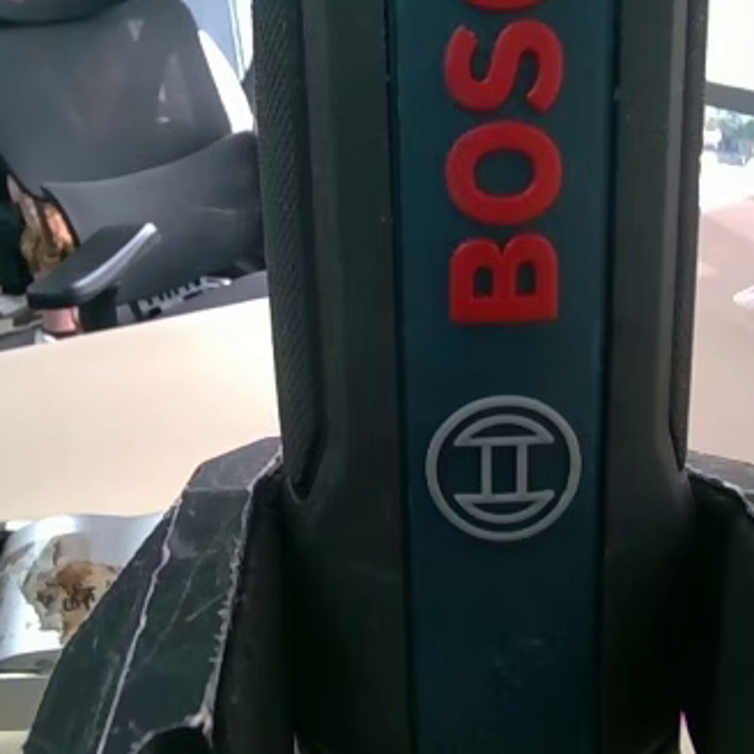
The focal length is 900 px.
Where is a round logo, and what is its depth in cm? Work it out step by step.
Location: (506, 454)
Endpoints: (426, 468), (580, 468)
Apparent size = 580 - 426 = 154 px
Actual size ≈ 1.2 cm
Depth = focal length · actual size / apparent size = 900 · 1.2 / 154 = 7.0 cm
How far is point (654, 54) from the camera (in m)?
0.062
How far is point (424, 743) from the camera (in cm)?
7.4
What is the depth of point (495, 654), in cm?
7.2
